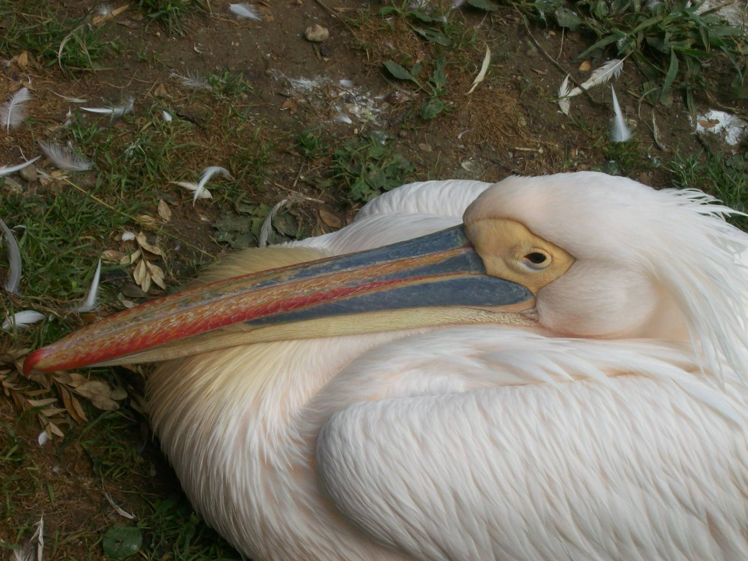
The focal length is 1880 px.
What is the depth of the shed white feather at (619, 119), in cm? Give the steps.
Opposite edges: (612, 85), (612, 141)
True size: about 5.4 cm
Size in the image = 141 - 85 = 56 px
Distance = focal length * true size / size in the image = 1880 * 5.4 / 56 = 181.3 cm
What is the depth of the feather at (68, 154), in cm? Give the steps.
Opposite edges: (40, 148), (92, 165)
True size: about 5.4 cm
Size in the image = sqrt((92 - 40)^2 + (165 - 148)^2) = 55 px
Distance = focal length * true size / size in the image = 1880 * 5.4 / 55 = 184.6 cm
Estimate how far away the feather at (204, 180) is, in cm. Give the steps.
Opposite edges: (193, 202), (231, 176)
True size: about 4.5 cm
Size in the image = sqrt((231 - 193)^2 + (202 - 176)^2) = 46 px
Distance = focal length * true size / size in the image = 1880 * 4.5 / 46 = 183.9 cm
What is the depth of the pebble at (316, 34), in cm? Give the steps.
Opposite edges: (303, 33), (329, 33)
True size: about 2.6 cm
Size in the image = 329 - 303 = 26 px
Distance = focal length * true size / size in the image = 1880 * 2.6 / 26 = 188.0 cm
